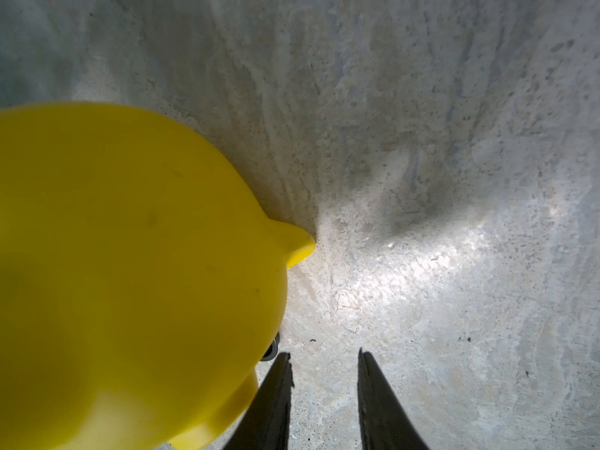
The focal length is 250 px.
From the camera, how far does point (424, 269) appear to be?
0.117 m

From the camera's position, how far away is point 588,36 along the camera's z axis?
0.227 ft

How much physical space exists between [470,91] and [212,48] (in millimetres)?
110

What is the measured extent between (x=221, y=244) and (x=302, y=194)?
5.7 centimetres

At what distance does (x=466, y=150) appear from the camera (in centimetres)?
9.3

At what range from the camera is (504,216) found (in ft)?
0.316

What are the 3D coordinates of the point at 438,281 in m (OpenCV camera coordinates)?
(0.067, 0.025, 0.117)

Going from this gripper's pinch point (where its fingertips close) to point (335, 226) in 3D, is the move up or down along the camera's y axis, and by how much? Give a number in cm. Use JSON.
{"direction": "up", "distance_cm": 4.9}

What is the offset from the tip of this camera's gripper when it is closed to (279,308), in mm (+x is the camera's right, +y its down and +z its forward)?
(-15, -20, 4)

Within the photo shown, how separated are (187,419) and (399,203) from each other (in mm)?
103

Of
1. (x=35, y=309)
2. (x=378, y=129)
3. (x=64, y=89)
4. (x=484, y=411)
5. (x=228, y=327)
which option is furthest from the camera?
(x=64, y=89)

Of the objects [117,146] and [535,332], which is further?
[535,332]

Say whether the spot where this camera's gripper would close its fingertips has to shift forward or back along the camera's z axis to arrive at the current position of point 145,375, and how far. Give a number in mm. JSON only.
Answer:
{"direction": "back", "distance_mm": 32}

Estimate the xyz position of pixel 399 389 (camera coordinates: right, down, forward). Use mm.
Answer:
(63, 96, 155)

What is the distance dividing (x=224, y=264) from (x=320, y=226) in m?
0.062

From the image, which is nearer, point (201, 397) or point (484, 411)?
point (201, 397)

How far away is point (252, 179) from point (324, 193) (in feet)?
0.128

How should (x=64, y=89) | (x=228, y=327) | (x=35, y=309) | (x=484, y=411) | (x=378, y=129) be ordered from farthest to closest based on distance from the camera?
(x=64, y=89) > (x=484, y=411) > (x=378, y=129) > (x=228, y=327) > (x=35, y=309)

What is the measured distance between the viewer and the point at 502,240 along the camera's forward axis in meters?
0.100

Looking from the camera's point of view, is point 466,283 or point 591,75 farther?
point 466,283

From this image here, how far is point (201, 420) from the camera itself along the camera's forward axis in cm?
7.8

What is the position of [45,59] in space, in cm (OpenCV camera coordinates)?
(-15.4, -9.4, 16.5)

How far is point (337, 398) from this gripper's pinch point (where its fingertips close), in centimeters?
11.0

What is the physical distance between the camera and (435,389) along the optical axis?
5.66 inches

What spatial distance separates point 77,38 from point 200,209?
0.152 m

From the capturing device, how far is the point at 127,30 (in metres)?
0.135

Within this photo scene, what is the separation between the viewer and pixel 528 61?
0.077m
